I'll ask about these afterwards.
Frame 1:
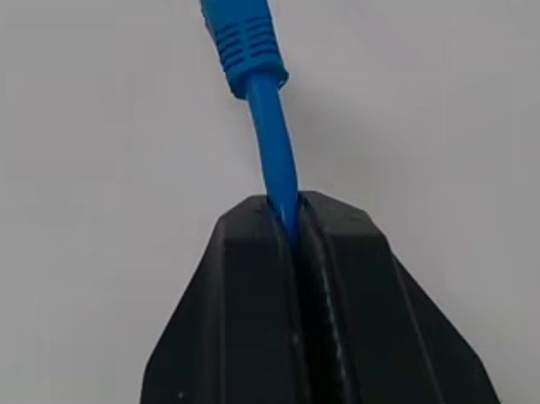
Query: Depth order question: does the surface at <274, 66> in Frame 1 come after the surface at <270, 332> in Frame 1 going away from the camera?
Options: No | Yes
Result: Yes
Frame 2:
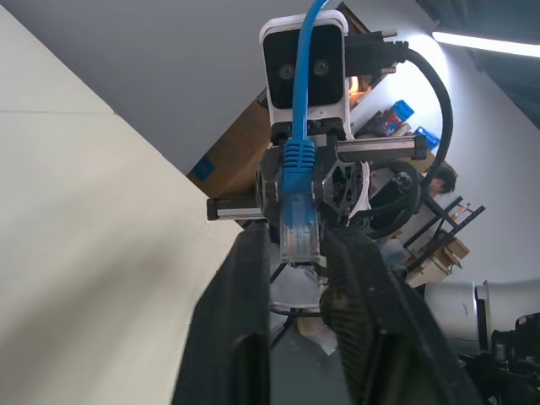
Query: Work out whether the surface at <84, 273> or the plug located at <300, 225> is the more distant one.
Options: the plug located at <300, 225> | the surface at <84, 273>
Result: the surface at <84, 273>
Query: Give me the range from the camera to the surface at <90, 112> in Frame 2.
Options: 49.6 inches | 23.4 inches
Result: 23.4 inches
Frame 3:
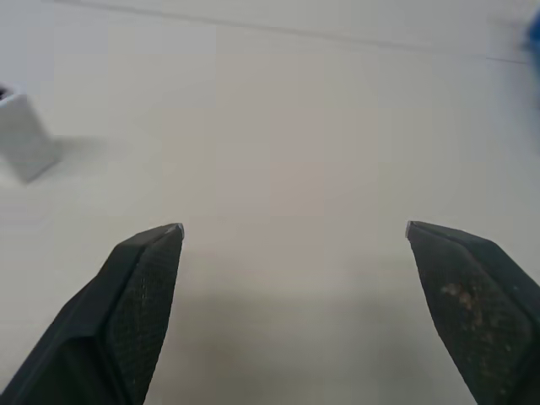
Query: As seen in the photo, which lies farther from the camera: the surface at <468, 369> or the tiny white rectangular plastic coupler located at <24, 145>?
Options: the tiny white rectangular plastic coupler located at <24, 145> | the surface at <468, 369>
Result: the tiny white rectangular plastic coupler located at <24, 145>
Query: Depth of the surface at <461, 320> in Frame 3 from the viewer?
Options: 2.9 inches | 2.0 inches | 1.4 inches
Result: 2.9 inches
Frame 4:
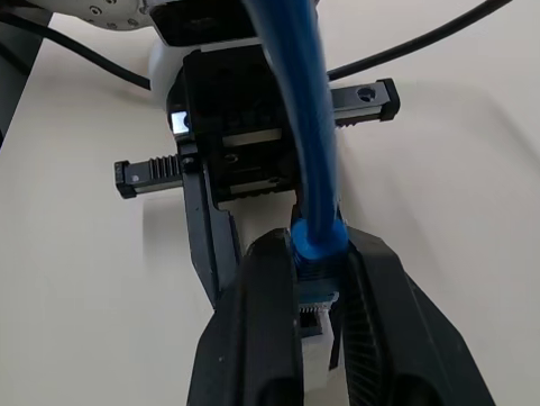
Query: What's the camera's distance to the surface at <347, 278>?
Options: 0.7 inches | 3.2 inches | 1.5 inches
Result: 3.2 inches
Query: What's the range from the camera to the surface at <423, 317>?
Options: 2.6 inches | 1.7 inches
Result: 2.6 inches
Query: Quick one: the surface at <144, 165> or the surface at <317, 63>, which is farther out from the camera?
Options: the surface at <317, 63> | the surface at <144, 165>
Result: the surface at <144, 165>
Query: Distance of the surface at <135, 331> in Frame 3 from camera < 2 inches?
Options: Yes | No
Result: No
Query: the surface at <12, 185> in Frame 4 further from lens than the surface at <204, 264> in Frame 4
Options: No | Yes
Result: Yes
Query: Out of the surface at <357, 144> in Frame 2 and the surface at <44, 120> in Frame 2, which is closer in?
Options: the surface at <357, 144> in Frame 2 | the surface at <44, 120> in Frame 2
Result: the surface at <357, 144> in Frame 2
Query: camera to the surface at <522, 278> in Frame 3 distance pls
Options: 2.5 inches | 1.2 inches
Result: 2.5 inches
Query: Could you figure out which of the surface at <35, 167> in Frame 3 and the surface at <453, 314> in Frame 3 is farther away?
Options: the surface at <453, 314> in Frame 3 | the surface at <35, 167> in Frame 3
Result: the surface at <35, 167> in Frame 3
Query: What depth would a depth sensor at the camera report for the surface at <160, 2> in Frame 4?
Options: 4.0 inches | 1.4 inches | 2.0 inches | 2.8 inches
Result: 4.0 inches
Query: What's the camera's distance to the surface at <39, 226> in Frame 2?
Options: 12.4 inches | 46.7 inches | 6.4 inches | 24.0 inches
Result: 12.4 inches
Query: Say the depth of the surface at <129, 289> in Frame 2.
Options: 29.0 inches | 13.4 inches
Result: 13.4 inches
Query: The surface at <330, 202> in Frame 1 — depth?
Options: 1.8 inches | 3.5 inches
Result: 3.5 inches
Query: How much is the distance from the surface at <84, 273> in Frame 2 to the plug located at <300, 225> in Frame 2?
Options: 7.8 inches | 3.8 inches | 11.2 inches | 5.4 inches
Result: 11.2 inches
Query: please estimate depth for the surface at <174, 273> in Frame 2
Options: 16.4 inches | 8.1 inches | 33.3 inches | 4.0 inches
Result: 16.4 inches
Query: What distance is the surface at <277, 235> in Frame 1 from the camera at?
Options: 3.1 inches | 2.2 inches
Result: 3.1 inches
